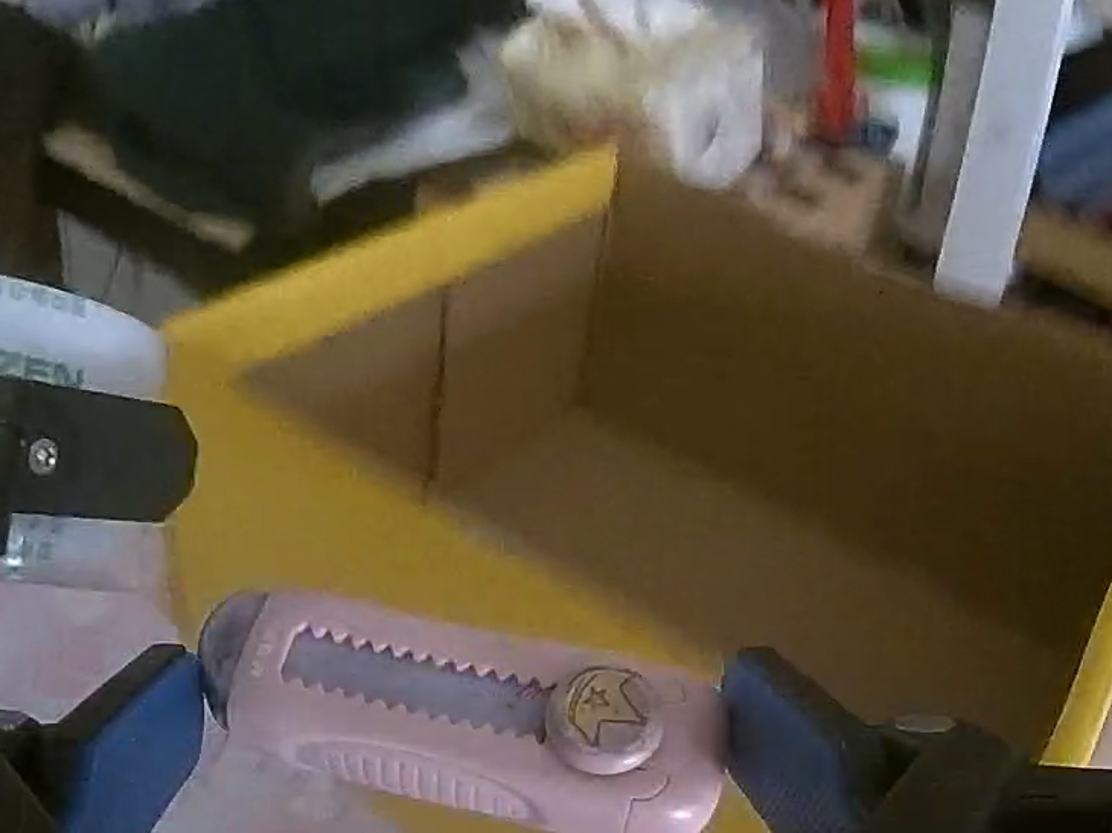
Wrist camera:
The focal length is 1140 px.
> Estimate the pink utility knife at <540, 733>'s real width, not how big it looks in the image. Round it.
approx. 0.02 m
> how long is the pink utility knife at <540, 733>
Round it.
approx. 0.06 m
> Checking: how far is the pink utility knife at <540, 733> from the yellow box at <582, 404>? Round it.
approx. 0.36 m
